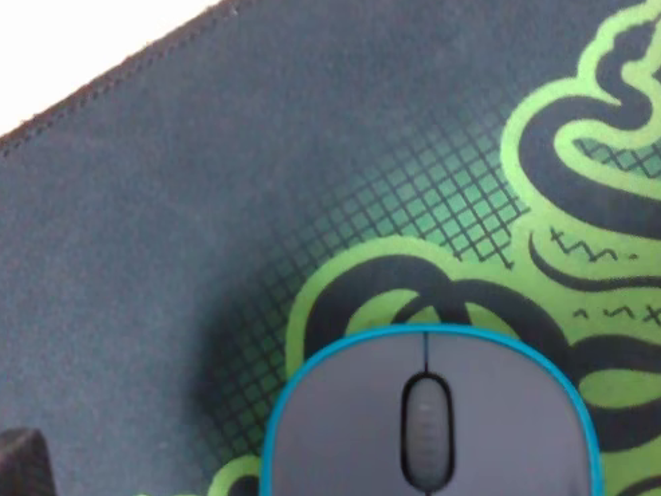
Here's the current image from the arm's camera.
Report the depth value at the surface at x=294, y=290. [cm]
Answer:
about 16.3 centimetres
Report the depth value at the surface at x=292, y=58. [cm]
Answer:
about 17.1 centimetres
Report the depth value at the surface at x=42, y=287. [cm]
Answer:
about 17.1 centimetres
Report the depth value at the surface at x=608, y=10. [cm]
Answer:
about 16.4 centimetres
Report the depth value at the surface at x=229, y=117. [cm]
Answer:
about 17.1 centimetres
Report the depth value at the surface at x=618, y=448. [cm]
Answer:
about 15.1 centimetres
